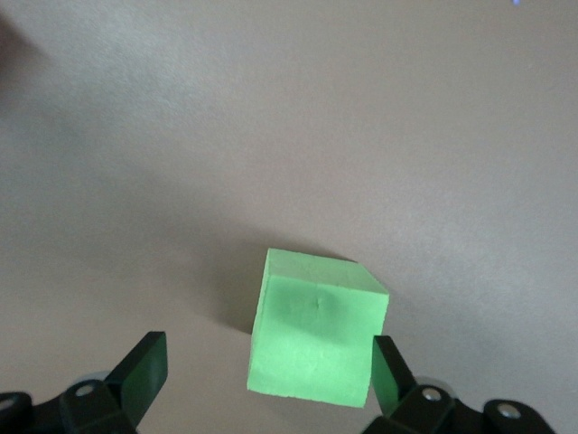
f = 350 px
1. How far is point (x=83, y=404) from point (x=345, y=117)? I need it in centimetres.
18.7 centimetres
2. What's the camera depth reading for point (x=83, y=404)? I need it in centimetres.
9.8 centimetres
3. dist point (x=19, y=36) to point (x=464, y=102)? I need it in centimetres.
26.7 centimetres
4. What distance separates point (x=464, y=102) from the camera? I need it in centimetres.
21.4 centimetres
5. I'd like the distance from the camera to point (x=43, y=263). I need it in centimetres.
21.8 centimetres
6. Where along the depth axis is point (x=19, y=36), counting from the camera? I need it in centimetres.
20.2 centimetres
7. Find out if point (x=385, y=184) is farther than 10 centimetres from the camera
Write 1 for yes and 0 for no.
1
